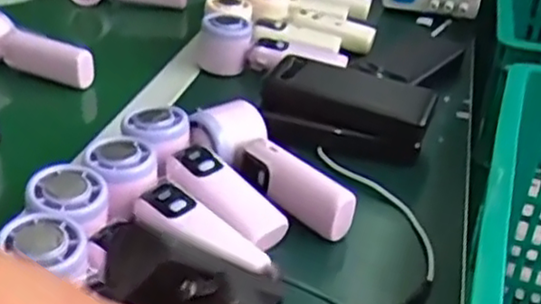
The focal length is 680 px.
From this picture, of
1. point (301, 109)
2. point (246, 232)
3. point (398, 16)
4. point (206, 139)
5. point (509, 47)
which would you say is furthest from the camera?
point (398, 16)

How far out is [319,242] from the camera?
52.1cm

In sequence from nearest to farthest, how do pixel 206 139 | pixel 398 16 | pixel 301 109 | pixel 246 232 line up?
1. pixel 246 232
2. pixel 206 139
3. pixel 301 109
4. pixel 398 16

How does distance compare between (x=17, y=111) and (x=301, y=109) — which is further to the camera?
(x=17, y=111)

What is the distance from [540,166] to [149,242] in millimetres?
611

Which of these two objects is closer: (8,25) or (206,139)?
(206,139)

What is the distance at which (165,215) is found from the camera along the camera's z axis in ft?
1.560

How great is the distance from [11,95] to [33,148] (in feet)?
0.215

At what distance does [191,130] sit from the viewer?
1.869ft

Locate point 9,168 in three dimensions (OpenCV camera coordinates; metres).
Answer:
(-0.302, 0.019, 0.773)

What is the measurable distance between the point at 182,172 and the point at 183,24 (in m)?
0.522

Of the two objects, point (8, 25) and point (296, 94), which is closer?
point (296, 94)

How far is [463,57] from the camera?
775 mm

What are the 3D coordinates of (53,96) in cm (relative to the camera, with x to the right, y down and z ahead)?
(-24.2, -6.2, 74.8)

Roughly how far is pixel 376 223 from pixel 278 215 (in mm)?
89

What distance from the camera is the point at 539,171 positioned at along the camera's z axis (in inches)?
29.16

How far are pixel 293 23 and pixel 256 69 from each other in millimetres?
112

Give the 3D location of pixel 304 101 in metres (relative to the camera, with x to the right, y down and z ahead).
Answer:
(0.031, -0.045, 0.607)

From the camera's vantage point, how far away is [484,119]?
866 millimetres

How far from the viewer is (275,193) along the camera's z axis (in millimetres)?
538

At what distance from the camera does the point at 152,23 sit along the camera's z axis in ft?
3.250

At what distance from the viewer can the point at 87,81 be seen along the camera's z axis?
2.359 feet

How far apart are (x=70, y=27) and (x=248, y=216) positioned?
0.622 meters
